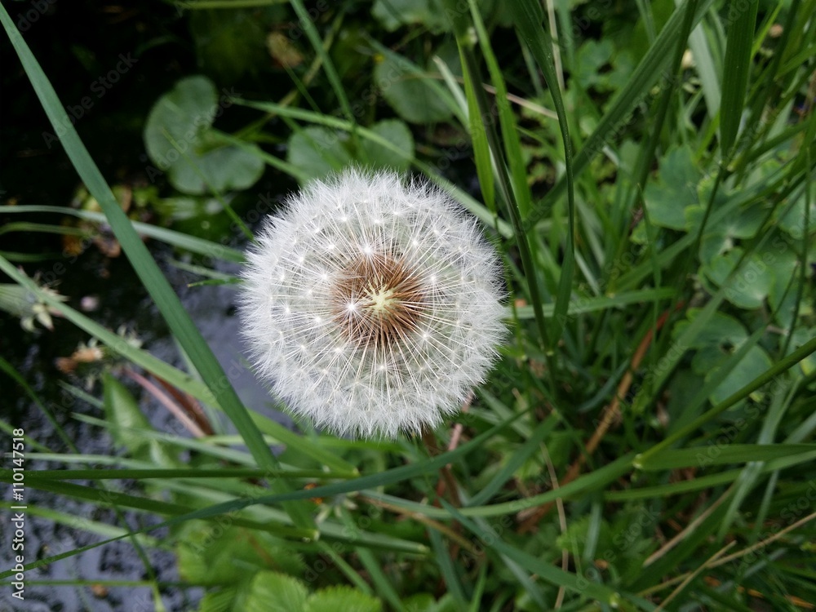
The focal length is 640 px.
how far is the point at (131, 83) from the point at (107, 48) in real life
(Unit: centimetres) Roughly 1.2 cm.
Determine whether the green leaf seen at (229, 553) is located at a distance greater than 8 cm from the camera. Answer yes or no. Yes
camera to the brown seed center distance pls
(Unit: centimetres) It's roughly 10.6 cm from the lens.
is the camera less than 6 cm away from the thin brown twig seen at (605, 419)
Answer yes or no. No
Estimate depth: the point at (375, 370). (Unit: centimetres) Roughly 10.2 cm.
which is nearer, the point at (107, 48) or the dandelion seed The dandelion seed.
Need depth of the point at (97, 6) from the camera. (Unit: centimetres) Its depth is about 19.4 cm.
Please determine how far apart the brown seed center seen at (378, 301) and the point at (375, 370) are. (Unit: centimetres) Somewhere around 1.2 cm.
